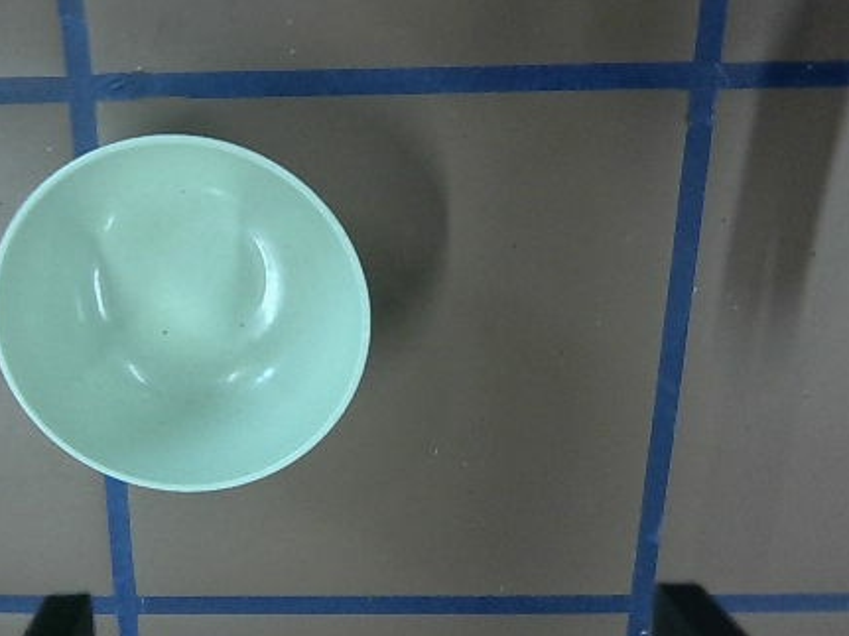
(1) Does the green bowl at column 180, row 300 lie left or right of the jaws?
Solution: left
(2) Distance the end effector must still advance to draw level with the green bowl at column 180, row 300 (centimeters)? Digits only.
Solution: 21.8
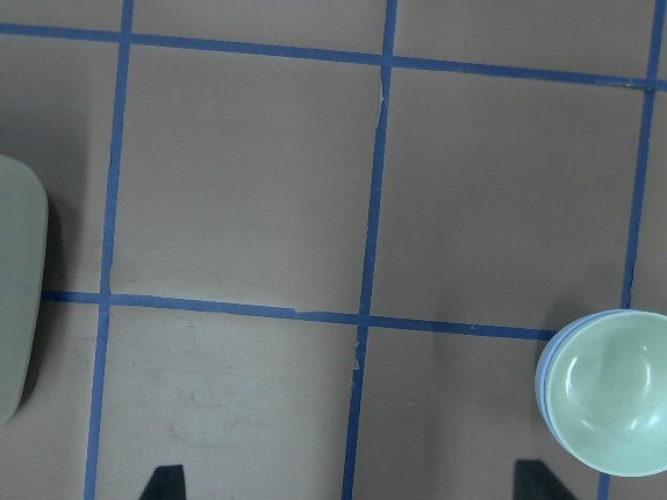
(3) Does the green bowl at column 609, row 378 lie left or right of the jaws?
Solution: right
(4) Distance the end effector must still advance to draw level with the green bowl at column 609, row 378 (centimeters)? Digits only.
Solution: 32.4
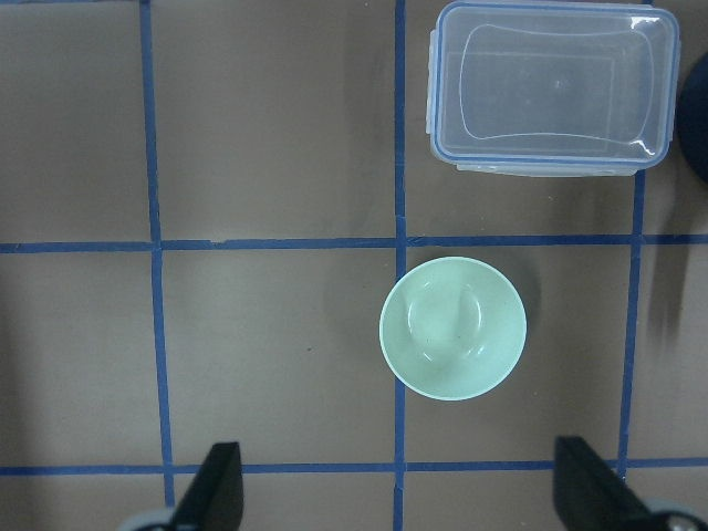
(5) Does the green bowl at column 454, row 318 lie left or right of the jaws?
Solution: right
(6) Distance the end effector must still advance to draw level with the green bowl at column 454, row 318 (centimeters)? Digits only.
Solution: 35.9
